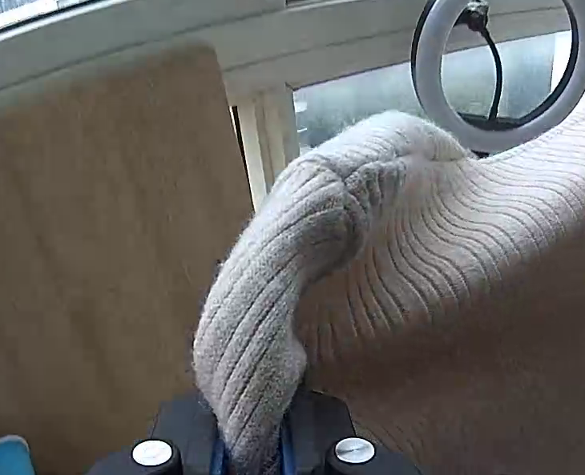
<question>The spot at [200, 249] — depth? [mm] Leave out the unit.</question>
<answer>483</answer>
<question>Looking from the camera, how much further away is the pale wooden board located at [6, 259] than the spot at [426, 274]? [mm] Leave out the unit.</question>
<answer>288</answer>
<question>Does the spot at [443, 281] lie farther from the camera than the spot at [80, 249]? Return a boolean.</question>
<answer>False</answer>
